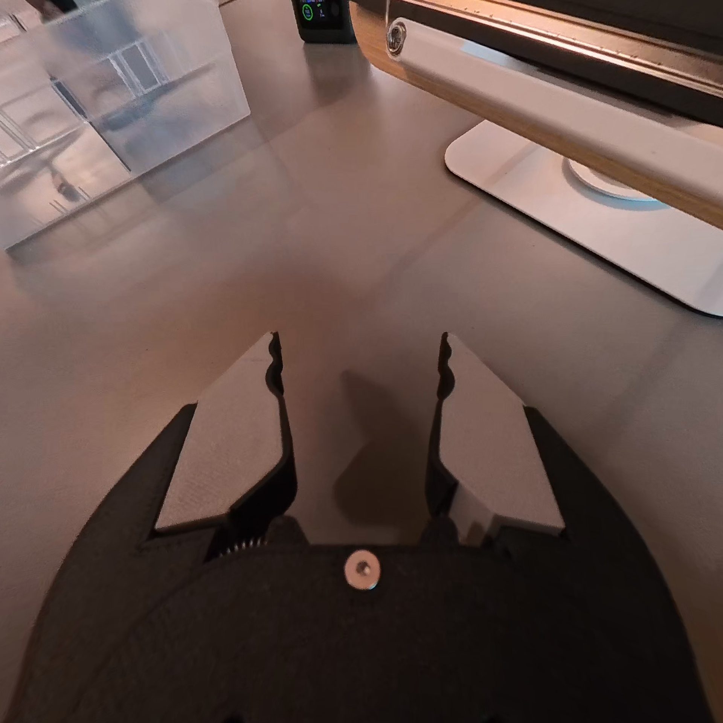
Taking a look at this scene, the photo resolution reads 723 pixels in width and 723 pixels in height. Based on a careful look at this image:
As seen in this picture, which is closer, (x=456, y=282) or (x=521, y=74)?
(x=521, y=74)

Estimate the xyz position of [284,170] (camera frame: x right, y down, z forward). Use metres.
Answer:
(-0.069, -0.171, 0.271)

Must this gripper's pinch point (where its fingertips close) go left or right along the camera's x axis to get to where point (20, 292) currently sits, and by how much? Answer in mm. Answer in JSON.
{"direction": "left", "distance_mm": 278}

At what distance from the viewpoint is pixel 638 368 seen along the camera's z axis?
15.9cm

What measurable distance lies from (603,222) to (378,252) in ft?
0.481

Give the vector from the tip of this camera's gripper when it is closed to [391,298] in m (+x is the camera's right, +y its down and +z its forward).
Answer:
(0.020, -0.026, 0.046)

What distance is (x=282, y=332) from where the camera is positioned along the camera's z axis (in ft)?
0.652

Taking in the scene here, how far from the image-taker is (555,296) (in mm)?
183

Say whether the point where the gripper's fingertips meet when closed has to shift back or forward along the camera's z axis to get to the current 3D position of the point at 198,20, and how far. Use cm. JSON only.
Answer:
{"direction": "forward", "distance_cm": 9.0}

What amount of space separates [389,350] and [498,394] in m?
0.094

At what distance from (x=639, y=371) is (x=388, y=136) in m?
0.266

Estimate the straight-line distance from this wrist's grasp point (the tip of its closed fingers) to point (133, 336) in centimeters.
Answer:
17.1

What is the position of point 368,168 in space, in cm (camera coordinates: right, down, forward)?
(0.6, -16.4, 25.7)

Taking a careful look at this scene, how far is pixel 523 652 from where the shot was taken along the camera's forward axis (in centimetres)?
4.1

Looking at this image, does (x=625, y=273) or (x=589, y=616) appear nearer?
(x=589, y=616)

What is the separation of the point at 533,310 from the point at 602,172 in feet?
0.241

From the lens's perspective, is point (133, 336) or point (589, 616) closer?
point (589, 616)

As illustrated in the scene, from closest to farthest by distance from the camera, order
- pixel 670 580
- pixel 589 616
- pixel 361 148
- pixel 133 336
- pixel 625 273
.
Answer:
pixel 589 616
pixel 670 580
pixel 625 273
pixel 133 336
pixel 361 148

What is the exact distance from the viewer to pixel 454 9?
0.141m

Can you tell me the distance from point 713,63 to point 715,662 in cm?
20.6

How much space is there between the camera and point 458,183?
0.770ft

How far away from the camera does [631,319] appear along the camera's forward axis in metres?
0.171

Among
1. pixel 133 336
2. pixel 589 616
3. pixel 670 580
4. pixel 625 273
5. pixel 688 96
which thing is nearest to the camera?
pixel 589 616

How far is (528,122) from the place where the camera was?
124 mm

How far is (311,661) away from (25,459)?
0.801 ft

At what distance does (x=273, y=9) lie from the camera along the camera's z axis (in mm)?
428

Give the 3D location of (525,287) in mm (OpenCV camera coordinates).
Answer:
(102, -46, 189)
